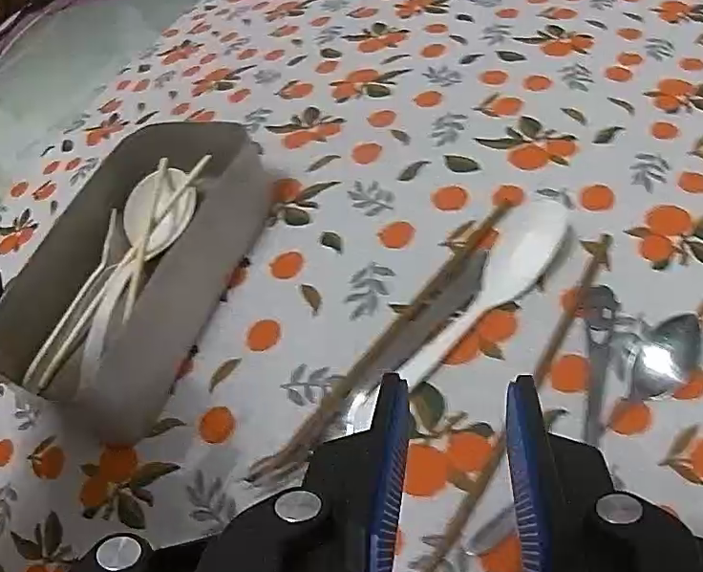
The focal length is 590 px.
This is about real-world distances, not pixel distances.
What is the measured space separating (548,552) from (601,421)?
0.604 feet

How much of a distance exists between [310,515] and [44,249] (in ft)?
1.136

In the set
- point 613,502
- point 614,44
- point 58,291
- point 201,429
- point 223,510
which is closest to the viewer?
point 613,502

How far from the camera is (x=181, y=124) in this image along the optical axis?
0.393 m

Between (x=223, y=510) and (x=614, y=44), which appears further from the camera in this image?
(x=614, y=44)

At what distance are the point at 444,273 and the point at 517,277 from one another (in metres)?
0.042

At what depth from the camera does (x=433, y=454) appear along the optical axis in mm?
254

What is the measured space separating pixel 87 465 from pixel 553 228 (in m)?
0.290

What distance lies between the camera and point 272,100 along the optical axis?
1.582 ft

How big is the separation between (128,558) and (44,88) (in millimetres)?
822

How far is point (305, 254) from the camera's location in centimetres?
35.5

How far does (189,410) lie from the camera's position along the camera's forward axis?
30.7cm

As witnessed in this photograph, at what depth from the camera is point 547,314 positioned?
0.280 metres

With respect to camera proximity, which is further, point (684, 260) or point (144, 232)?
point (144, 232)

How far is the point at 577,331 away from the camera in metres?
0.269

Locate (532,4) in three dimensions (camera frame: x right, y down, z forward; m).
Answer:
(0.161, -0.262, 0.484)

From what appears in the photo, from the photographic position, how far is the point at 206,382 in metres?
0.316

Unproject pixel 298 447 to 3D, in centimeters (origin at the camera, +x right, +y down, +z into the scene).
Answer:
(-2.7, 7.7, 27.6)

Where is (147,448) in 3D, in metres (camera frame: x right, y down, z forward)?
(-0.113, 0.088, 0.300)

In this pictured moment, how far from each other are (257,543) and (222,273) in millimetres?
285

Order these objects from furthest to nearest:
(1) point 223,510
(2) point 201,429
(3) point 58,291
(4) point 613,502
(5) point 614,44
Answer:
(5) point 614,44 > (3) point 58,291 > (2) point 201,429 > (1) point 223,510 > (4) point 613,502

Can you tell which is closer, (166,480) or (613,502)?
(613,502)

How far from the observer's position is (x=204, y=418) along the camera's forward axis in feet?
0.989
